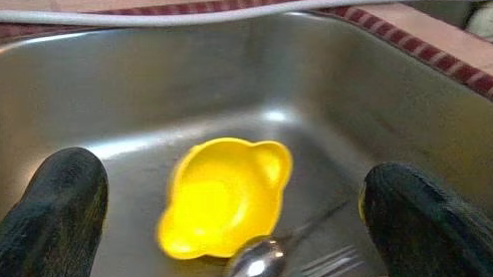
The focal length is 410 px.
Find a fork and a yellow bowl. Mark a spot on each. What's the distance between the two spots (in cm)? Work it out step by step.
Fork: at (325, 268), depth ≈ 36.5 cm
Yellow bowl: at (220, 197), depth ≈ 38.7 cm
Gap in the image plane ≈ 11.4 cm
Depth gap = 38.7 − 36.5 = 2.2 cm
Total distance = √(gap in the image plane² + depth gap²) = √(11.4² + 2.2²) = 11.6 cm
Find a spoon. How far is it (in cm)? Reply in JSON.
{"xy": [250, 261], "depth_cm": 35.1}
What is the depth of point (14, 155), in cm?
36.4
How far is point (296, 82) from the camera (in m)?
0.48
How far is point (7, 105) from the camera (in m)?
0.35
